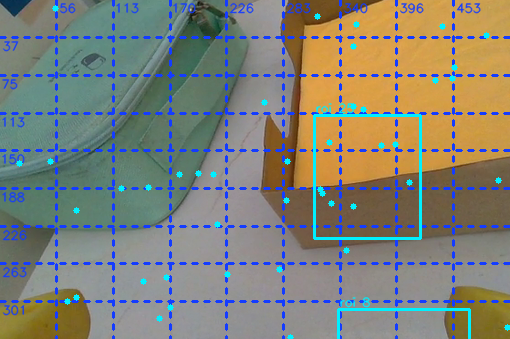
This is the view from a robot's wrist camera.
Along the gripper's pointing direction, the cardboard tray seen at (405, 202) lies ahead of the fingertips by 6.8 centimeters.
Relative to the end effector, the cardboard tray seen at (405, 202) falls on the right.
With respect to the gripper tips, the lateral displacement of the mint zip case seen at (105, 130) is 9.9 centimeters left.
